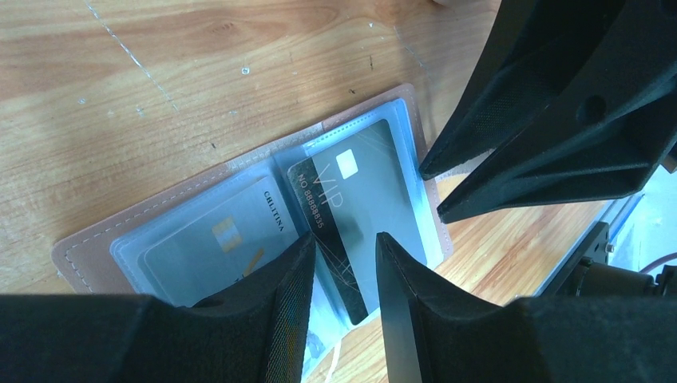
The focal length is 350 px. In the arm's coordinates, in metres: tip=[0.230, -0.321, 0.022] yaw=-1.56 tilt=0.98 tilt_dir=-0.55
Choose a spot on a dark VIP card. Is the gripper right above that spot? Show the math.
Dark VIP card: at (350, 199)
Spot straight below the gripper: (333, 235)
Offset right in the picture ≈ 0.009 m
Offset up in the picture ≈ 0.016 m
Picture right, in the arm's axes = (cos(yaw), sin(yaw)) = (cos(-1.56), sin(-1.56)) = (0.011, -1.000)
Picture up, in the arm's axes = (-sin(yaw), cos(yaw)) = (1.000, 0.011)
Move = offset right × picture right + offset up × picture up = 0.009 × (0.011, -1.000) + 0.016 × (1.000, 0.011) = (0.016, -0.009) m
Goal = tip + move = (0.230, -0.321) + (0.016, -0.009) = (0.246, -0.330) m
Distance to move = √(0.016² + (-0.009)²) = 0.018 m
Lined up (within 0.02 m)? 0.018 < 0.02, so yes
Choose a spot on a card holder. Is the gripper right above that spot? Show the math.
Card holder: at (88, 248)
Spot straight below the gripper: (333, 235)
Offset right in the picture ≈ -0.089 m
Offset up in the picture ≈ 0.005 m (measured in the arm's xy plane; from this camera angle, the point appears below the landing spot)
Picture right, in the arm's axes = (cos(yaw), sin(yaw)) = (cos(-1.56), sin(-1.56)) = (0.011, -1.000)
Picture up, in the arm's axes = (-sin(yaw), cos(yaw)) = (1.000, 0.011)
Move = offset right × picture right + offset up × picture up = -0.089 × (0.011, -1.000) + 0.005 × (1.000, 0.011) = (0.004, 0.089) m
Goal = tip + move = (0.230, -0.321) + (0.004, 0.089) = (0.234, -0.232) m
Distance to move = √(0.004² + 0.089²) = 0.089 m
Lined up (within 0.02 m)? 0.089 ≥ 0.02, so no
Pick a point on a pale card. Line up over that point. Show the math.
Pale card: at (215, 248)
Spot straight below the gripper: (333, 235)
Offset right in the picture ≈ -0.051 m
Offset up in the picture ≈ 0.001 m
Picture right, in the arm's axes = (cos(yaw), sin(yaw)) = (cos(-1.56), sin(-1.56)) = (0.011, -1.000)
Picture up, in the arm's axes = (-sin(yaw), cos(yaw)) = (1.000, 0.011)
Move = offset right × picture right + offset up × picture up = -0.051 × (0.011, -1.000) + 0.001 × (1.000, 0.011) = (0.000, 0.051) m
Goal = tip + move = (0.230, -0.321) + (0.000, 0.051) = (0.230, -0.270) m
Distance to move = √(0.000² + 0.051²) = 0.051 m
Lined up before moving (within 0.02 m)? 0.051 ≥ 0.02, so no
